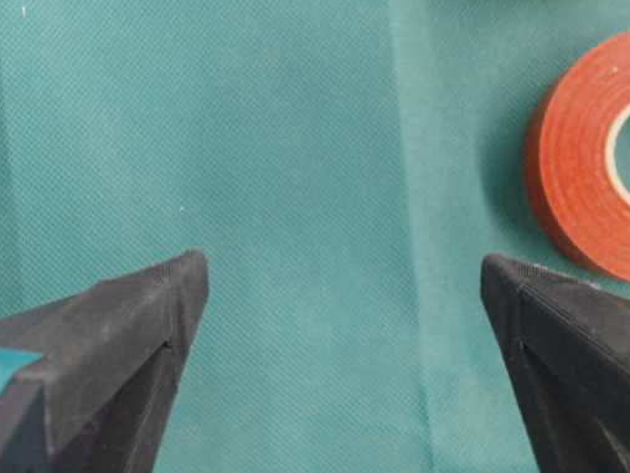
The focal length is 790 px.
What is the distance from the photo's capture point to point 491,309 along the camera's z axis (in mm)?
159

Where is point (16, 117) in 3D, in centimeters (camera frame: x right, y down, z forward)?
(-8.8, -3.5, 23.3)

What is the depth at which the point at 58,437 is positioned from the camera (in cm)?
9.8

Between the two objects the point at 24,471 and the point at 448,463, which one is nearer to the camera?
the point at 24,471

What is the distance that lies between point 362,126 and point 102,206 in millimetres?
81

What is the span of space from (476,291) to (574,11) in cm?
9.1

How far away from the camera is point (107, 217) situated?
0.233 metres

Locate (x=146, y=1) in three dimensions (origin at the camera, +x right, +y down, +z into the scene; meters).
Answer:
(-0.050, -0.070, 0.237)

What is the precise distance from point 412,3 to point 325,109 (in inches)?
1.67

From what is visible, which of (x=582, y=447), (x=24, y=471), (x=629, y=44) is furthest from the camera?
(x=629, y=44)

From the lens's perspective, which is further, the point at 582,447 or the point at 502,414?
the point at 502,414

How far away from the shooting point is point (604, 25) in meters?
0.242

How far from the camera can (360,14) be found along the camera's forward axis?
9.42 inches

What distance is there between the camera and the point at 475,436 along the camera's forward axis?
0.771ft

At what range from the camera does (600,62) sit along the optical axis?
0.729 ft

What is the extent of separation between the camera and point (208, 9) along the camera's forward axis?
0.779 ft

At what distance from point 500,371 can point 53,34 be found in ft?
0.547

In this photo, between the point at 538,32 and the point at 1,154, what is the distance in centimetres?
16.5

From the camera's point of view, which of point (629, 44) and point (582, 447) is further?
point (629, 44)

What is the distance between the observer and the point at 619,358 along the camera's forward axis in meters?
0.101

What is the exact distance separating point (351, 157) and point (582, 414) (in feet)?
0.407

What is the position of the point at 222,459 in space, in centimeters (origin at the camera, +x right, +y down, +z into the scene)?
(-2.7, 6.6, 23.2)

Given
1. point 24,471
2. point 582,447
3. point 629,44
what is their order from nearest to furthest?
point 24,471 < point 582,447 < point 629,44
